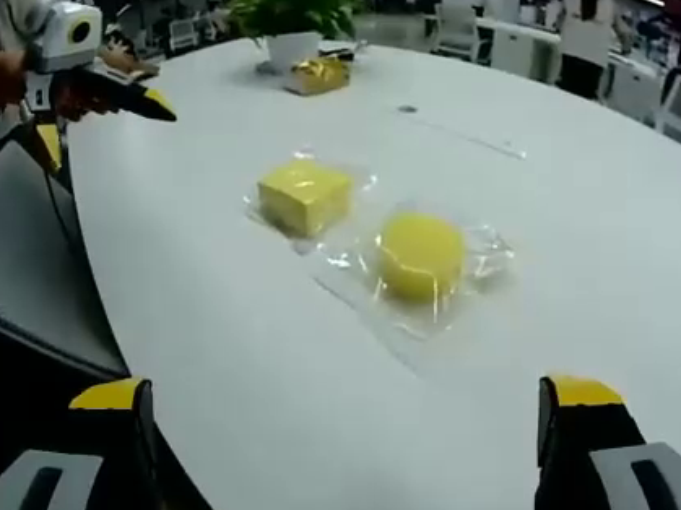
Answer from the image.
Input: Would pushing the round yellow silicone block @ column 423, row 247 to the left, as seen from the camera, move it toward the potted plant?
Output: Yes
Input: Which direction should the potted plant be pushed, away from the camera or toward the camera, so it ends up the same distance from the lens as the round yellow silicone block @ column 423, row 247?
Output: Toward the camera
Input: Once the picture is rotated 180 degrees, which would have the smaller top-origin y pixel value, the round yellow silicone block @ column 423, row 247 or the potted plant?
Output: The round yellow silicone block
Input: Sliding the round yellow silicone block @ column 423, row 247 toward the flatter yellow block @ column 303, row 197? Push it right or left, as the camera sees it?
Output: Left
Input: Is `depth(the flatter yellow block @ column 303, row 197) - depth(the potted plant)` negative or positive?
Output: Negative
